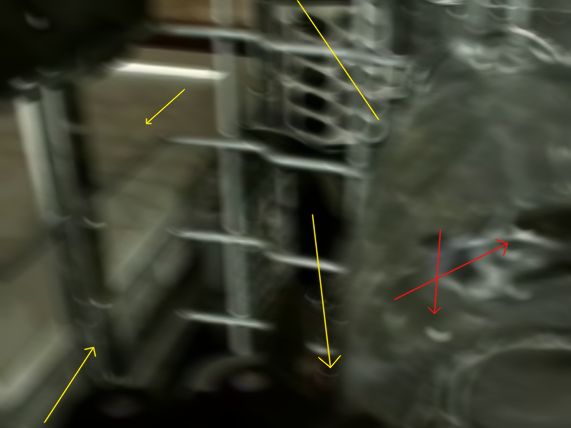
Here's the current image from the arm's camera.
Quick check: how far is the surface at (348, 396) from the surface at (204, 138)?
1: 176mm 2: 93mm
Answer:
1
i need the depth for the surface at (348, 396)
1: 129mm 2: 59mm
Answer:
1
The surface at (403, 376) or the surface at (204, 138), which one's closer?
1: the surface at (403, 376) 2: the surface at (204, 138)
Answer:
1
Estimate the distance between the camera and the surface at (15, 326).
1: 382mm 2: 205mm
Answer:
1
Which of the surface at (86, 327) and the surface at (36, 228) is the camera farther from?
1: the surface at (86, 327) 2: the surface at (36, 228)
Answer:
2
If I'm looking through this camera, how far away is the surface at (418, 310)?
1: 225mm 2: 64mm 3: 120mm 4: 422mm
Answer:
3
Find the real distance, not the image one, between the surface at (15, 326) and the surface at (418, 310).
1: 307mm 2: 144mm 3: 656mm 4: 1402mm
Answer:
1
